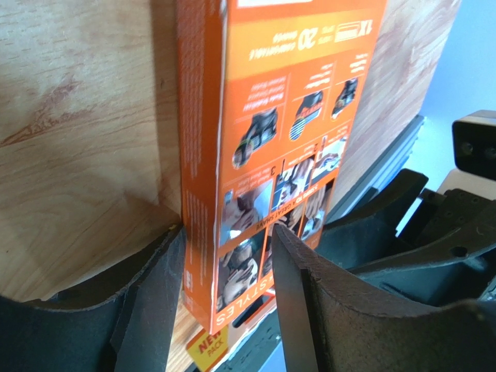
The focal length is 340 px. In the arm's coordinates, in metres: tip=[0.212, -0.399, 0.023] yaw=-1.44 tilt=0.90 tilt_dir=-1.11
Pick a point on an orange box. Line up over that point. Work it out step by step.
Orange box: at (277, 53)
Spot straight below the gripper: (226, 231)
Error right in the image ≈ 0.012 m
Error up in the image ≈ 0.075 m
Image right, in the arm's axes = (cos(yaw), sin(yaw)) = (cos(-1.44), sin(-1.44)) = (0.130, -0.991)
Image up, in the arm's axes = (-sin(yaw), cos(yaw)) = (0.991, 0.130)
Move = error right · image right + error up · image up = 0.012 · (0.130, -0.991) + 0.075 · (0.991, 0.130) = (0.076, -0.002) m
New position = tip + move = (0.212, -0.399) + (0.076, -0.002) = (0.288, -0.401) m
Distance to move = √(0.076² + (-0.002)²) = 0.076 m
Lined up before the move (within 0.02 m)? 0.076 ≥ 0.02, so no
